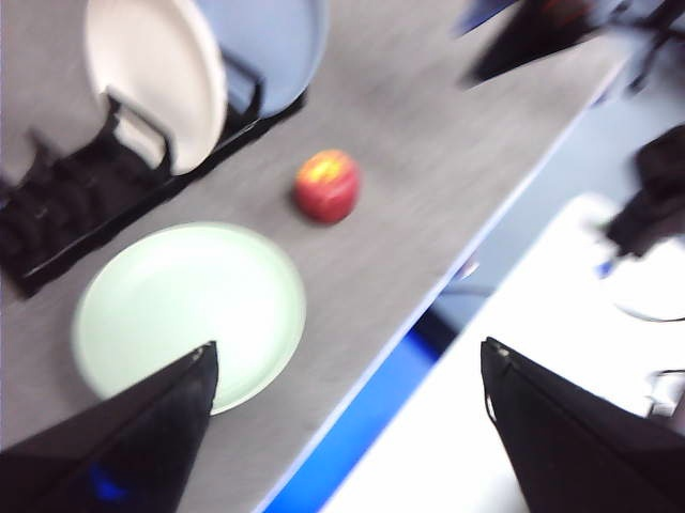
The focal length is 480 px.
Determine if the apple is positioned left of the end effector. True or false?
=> true
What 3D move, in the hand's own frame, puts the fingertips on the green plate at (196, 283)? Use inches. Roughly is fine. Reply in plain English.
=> It's 6 in to the left, 5 in down and 13 in forward.
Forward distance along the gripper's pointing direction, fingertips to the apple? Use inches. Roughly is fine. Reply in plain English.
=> 16 in in the pointing direction.
